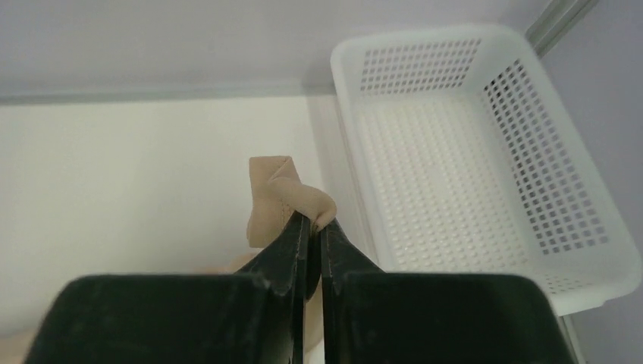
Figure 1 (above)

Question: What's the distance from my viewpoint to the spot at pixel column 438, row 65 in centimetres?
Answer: 46.7

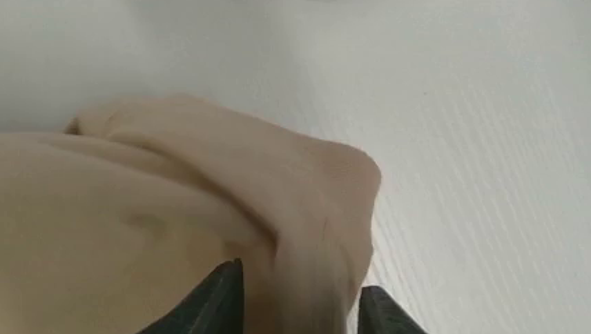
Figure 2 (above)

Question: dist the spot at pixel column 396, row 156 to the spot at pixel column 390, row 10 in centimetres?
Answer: 6.7

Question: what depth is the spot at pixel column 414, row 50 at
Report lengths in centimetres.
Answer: 28.4

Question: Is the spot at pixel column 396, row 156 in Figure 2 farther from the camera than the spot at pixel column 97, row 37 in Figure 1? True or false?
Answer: false

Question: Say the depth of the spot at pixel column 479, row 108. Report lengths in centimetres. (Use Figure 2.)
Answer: 28.8

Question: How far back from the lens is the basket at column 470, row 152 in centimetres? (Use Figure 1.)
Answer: 47.9

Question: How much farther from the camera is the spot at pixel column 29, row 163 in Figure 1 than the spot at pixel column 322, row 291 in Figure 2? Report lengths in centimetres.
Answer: 26.4

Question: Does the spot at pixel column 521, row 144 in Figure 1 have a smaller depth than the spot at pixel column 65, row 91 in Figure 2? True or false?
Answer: false

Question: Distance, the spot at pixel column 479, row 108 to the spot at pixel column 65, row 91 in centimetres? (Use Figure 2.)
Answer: 18.7

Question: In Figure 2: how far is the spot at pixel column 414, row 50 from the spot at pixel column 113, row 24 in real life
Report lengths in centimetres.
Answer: 13.4

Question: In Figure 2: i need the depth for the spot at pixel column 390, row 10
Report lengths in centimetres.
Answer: 28.3

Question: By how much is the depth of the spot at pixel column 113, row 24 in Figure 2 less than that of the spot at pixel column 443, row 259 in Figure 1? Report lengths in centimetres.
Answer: 15.9

